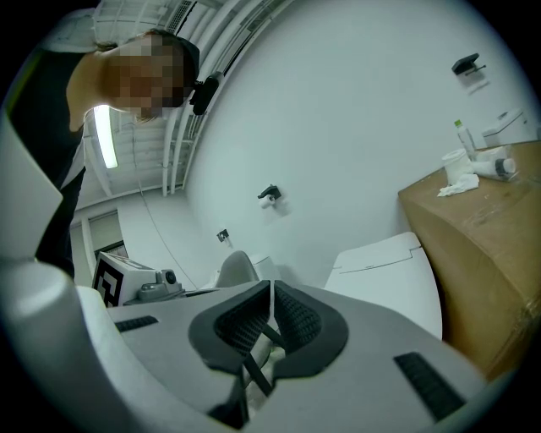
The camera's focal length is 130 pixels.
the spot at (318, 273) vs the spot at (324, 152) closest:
The spot at (324, 152).
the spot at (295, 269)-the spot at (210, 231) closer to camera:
The spot at (295, 269).
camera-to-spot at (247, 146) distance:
110.8 cm.
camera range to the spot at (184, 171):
228.2 cm.
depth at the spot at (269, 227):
121.5 cm.
